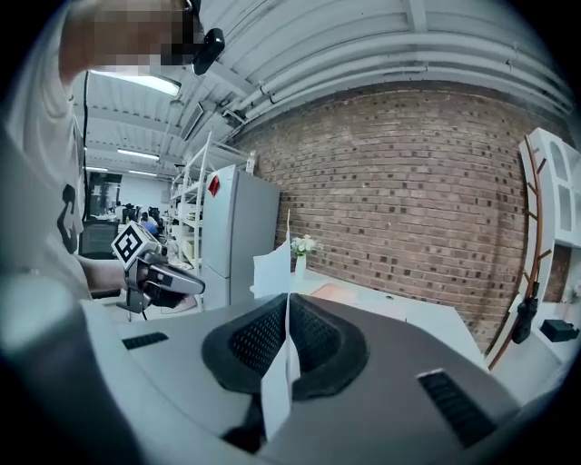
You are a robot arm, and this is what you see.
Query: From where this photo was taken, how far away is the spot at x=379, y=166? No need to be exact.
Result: 87 cm
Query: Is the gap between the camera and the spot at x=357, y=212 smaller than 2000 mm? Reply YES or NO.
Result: YES
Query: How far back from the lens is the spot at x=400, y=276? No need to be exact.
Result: 77 cm
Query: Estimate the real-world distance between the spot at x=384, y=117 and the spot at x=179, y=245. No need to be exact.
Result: 308 cm
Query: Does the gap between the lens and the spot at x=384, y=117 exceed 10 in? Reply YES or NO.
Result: YES
